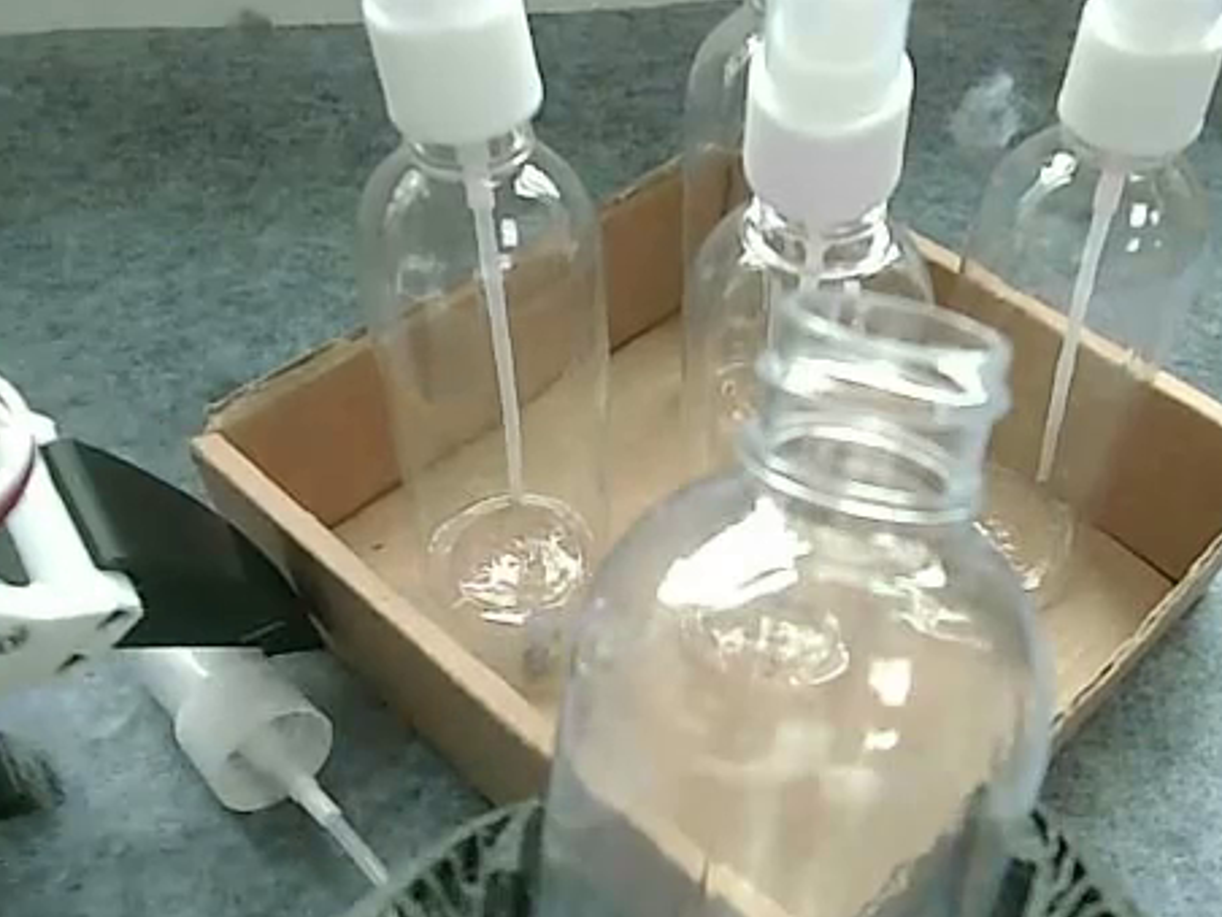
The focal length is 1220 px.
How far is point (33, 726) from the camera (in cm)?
23.7
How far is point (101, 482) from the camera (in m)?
0.185
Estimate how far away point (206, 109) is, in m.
0.369
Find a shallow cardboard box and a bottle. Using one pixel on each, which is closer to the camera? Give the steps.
Shallow cardboard box: pixel (296, 455), depth: about 25.0 cm
Bottle: pixel (479, 258), depth: about 18.8 cm
Compare the depths: 18.8 < 25.0
Closer: bottle
